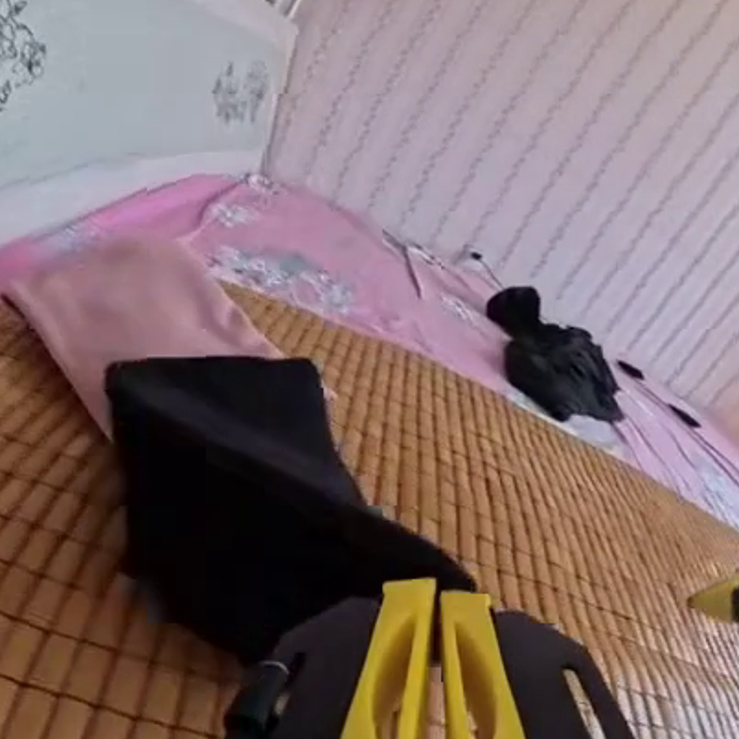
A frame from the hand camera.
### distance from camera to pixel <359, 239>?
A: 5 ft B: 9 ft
A

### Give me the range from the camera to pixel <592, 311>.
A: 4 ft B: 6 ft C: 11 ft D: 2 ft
B

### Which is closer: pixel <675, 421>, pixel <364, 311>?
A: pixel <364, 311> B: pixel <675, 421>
A

